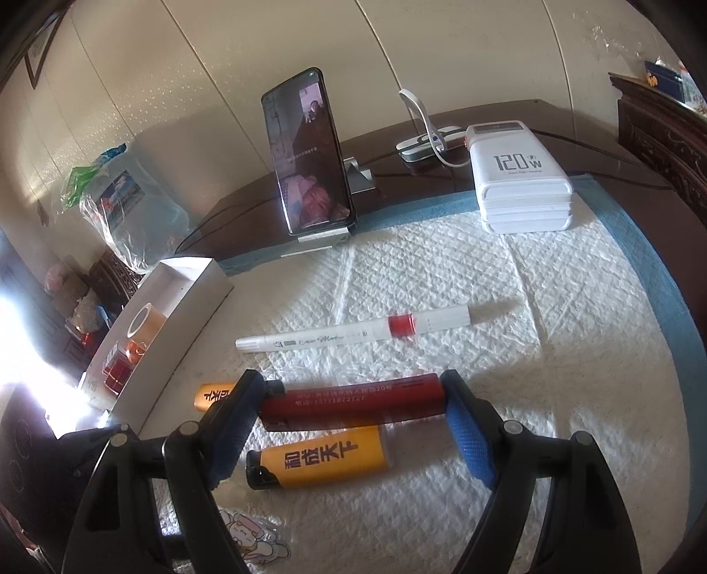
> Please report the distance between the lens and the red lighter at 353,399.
~10 cm
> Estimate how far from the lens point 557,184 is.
~12 cm
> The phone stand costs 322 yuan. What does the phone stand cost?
322 yuan
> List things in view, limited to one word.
Phone
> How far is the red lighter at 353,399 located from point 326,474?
~4 cm
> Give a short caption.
Gripper holding a red cylinder
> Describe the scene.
A black gripper with blue pads holds a dark red cylindrical object over a table covered by a white quilted pad with a blue border. Yellow-orange items with Chinese writing and a white marker with a red band lie on the pad. Behind them are a phone on a stand and a white device marked 120W, with an open white box to the left.
